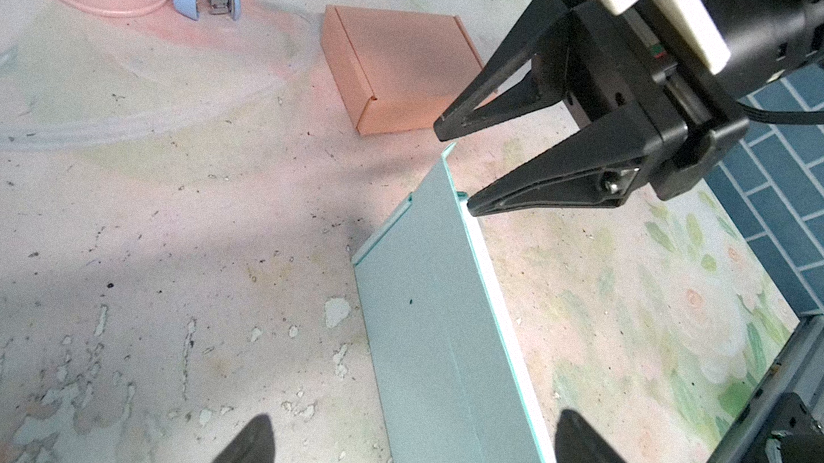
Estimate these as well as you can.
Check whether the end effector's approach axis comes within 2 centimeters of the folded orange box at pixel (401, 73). No
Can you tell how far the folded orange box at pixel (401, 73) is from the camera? Approx. 34.6 centimeters
